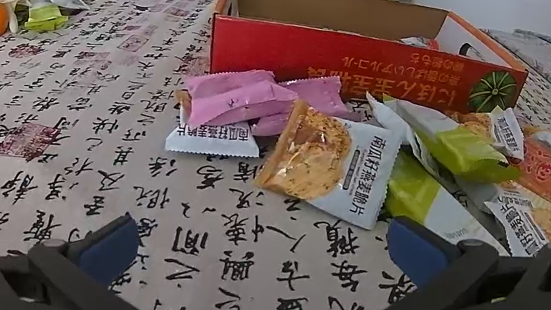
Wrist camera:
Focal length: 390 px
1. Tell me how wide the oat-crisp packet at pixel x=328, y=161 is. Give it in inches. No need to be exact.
3 in
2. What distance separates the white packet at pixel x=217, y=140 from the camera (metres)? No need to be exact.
0.26 m
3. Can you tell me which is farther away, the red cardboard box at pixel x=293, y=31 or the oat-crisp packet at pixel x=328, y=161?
the red cardboard box
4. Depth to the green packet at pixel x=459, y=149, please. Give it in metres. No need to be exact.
0.25 m
